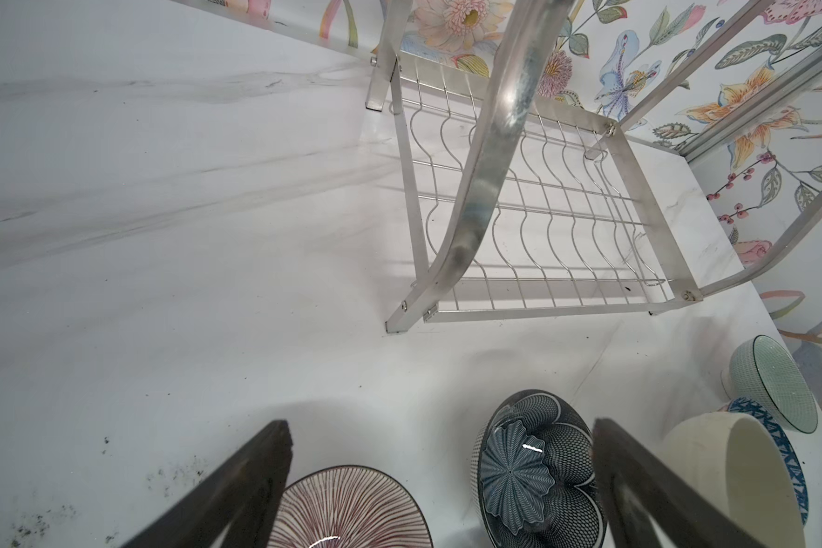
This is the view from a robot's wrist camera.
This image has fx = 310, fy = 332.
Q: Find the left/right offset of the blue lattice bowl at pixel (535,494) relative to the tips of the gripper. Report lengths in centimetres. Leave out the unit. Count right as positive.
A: +8.1
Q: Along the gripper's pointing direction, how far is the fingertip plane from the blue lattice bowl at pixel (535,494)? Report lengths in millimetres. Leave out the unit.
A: 91
